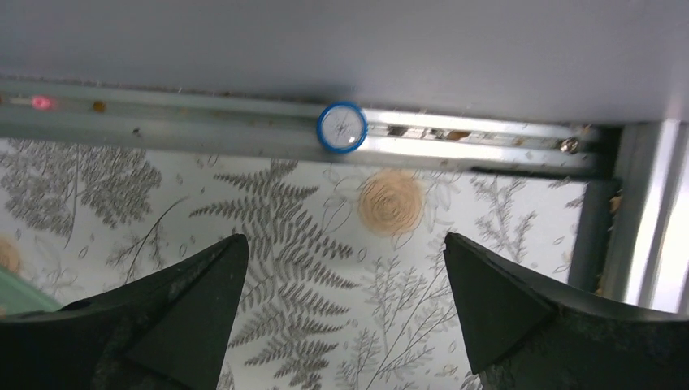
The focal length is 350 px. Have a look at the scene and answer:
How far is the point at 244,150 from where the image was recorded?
251 millimetres

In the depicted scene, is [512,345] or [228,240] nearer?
[512,345]

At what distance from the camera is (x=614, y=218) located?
0.791ft

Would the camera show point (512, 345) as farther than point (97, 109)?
No

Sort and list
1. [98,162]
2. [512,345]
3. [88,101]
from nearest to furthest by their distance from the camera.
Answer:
[512,345], [98,162], [88,101]

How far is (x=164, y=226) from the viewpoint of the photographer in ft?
0.688

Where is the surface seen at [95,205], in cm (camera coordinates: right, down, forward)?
(-14.9, 0.4, 20.5)

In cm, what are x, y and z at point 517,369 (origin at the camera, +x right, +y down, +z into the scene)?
(4.2, 4.2, 8.6)

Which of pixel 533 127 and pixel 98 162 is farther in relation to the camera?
pixel 533 127

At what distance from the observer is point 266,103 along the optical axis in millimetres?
248

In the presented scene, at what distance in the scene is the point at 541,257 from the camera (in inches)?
8.89

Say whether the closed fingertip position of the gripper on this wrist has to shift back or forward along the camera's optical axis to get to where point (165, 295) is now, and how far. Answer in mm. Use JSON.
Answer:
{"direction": "back", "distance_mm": 65}

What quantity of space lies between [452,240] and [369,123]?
13.5 cm

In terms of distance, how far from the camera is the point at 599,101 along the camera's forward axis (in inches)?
7.78

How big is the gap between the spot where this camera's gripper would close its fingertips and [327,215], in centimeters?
6.6

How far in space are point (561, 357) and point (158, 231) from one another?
0.692 ft

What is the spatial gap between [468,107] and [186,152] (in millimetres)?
182

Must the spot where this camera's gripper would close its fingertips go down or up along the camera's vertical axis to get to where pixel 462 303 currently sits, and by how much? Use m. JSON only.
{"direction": "down", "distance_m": 0.020}

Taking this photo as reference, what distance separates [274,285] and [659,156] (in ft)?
0.837

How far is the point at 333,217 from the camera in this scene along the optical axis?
8.43 inches

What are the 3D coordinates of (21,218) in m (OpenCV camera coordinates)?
(-0.192, 0.012, 0.204)

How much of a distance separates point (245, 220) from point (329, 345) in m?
0.098

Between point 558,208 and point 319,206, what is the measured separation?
151 millimetres

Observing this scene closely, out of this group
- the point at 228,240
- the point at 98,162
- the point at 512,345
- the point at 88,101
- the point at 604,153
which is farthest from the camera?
the point at 604,153

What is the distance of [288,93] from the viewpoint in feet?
0.775

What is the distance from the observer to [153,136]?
247mm

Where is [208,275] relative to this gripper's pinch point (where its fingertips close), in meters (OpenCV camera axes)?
(-0.042, 0.005, -0.042)
